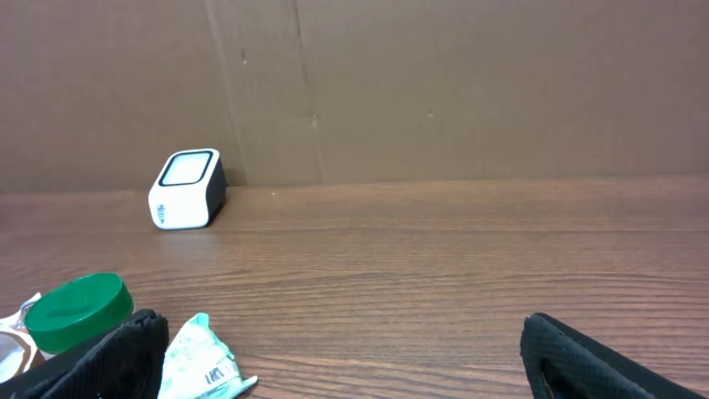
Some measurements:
Suppose the lens faces north horizontally: is the soft white-and-green Kleenex tissue pack at <201, 369> more to the east or west of the image centre?
west
If this photo were printed on thin paper and held up to a light, would the green-lidded jar at <86, 305> look to the right or left of the soft white-and-green Kleenex tissue pack at <201, 369> when seen from the front?
left
For the shortest reach from an image edge to the green-lidded jar at <86, 305>, should the arm enter from the right or left edge?
left
If the picture were mirrored top-to-bottom, would the soft white-and-green Kleenex tissue pack at <201, 369> then sit nearer the bottom edge than the green-lidded jar at <86, 305>?
no
